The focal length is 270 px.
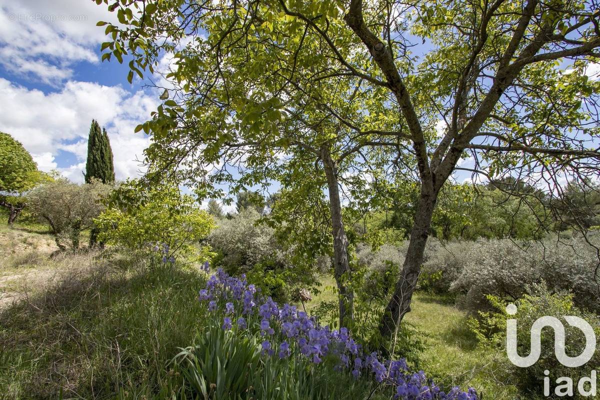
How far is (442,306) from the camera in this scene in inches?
452

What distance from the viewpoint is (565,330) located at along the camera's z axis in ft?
14.7

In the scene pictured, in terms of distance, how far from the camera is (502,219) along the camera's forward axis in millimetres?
17859

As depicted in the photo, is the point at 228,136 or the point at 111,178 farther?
the point at 111,178

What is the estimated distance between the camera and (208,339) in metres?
2.21

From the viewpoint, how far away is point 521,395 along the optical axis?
4512 millimetres

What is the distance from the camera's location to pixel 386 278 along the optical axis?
4.29 m

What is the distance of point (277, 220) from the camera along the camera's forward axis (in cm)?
604

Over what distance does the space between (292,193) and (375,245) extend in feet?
7.55

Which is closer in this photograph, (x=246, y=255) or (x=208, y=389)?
(x=208, y=389)

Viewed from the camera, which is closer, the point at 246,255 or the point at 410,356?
the point at 410,356

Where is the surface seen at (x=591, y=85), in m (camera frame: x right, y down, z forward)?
(3.36, -1.31, 3.09)

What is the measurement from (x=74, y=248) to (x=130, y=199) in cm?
1113

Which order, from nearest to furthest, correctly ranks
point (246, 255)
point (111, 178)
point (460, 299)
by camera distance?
point (460, 299), point (246, 255), point (111, 178)

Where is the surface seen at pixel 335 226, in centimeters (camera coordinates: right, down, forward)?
(71, 53, 540)

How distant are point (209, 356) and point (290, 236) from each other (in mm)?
5171

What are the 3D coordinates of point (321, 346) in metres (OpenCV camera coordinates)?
(0.18, 1.26, 2.31)

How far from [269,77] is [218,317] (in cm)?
284

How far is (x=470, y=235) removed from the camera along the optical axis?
2012 cm

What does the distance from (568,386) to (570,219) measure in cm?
313

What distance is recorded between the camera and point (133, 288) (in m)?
4.09

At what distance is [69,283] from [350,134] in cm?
534

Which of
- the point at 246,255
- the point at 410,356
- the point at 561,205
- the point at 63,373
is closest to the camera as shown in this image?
the point at 63,373
